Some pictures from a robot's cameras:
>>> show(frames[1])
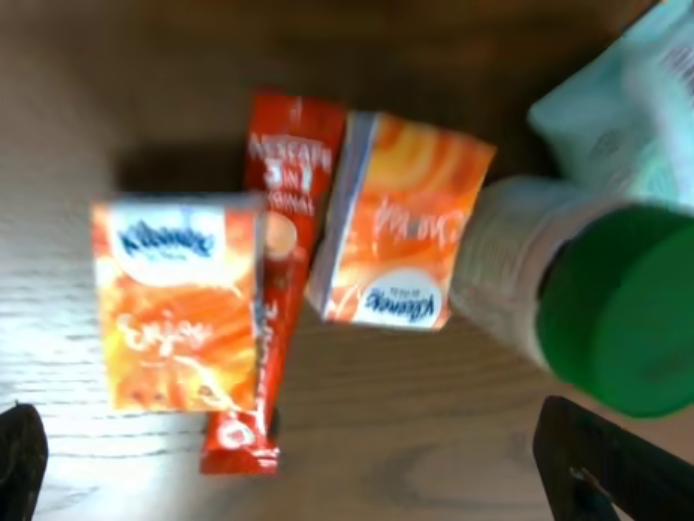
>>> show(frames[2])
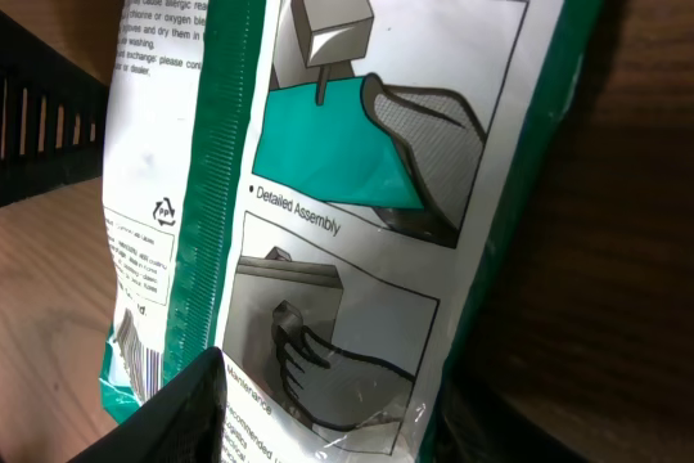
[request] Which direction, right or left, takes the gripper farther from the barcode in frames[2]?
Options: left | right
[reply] right
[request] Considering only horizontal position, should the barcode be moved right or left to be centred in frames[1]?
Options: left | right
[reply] left
